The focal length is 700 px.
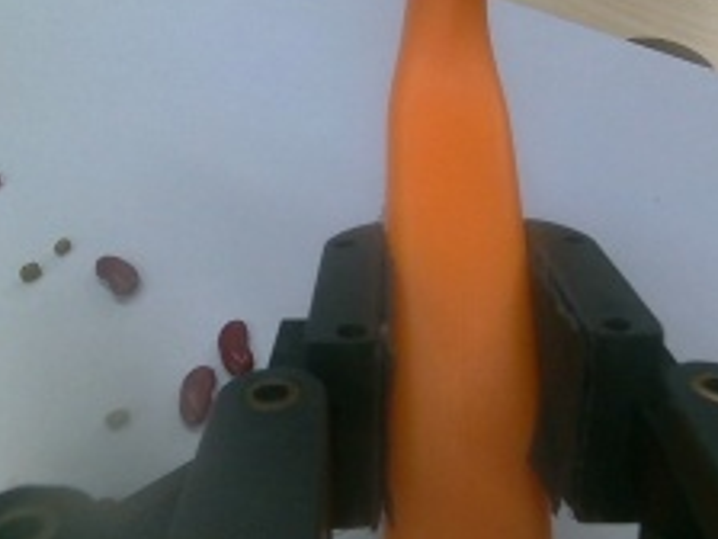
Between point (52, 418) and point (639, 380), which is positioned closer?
point (639, 380)

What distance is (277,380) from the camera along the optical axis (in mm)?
75

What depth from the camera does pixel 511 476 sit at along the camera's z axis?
84mm

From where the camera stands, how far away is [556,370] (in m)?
0.08

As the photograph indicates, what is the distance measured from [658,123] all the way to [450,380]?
0.20 meters

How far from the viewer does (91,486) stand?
168 mm

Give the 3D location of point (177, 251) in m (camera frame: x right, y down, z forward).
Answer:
(-0.054, -0.005, 0.211)

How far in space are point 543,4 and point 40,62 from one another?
22.5cm

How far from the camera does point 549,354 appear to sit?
0.08 meters

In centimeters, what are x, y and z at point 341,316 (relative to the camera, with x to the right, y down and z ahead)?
(-0.2, 0.5, 8.2)

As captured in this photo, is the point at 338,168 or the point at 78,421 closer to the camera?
the point at 78,421

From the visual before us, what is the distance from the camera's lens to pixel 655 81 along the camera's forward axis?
262mm

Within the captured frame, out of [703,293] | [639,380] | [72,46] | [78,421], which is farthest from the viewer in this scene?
[72,46]

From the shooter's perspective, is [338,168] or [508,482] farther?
[338,168]

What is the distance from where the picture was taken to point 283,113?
249 millimetres

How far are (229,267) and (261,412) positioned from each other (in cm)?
14.1

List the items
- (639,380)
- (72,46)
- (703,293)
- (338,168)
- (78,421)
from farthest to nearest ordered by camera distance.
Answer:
(72,46)
(338,168)
(703,293)
(78,421)
(639,380)

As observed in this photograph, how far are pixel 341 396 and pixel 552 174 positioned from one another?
17.4cm

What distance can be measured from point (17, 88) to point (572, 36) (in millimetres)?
217

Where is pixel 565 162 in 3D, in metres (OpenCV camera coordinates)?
(0.071, -0.037, 0.235)

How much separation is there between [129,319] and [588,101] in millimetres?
178

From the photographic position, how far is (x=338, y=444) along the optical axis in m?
0.08

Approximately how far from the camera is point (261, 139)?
0.789 ft
